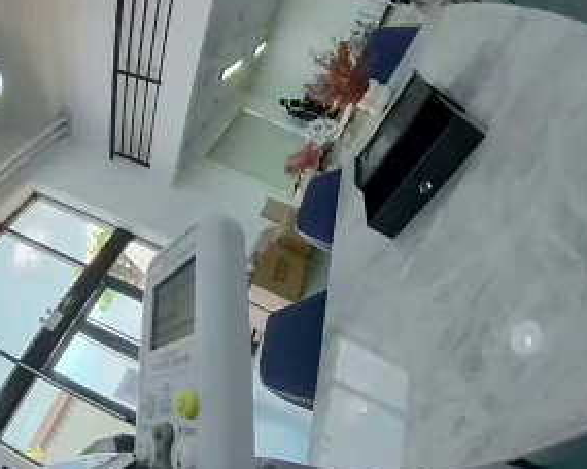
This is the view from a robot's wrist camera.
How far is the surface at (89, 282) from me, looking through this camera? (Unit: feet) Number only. 11
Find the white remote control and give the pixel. (192, 451)
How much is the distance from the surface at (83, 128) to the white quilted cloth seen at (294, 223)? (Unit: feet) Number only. not visible
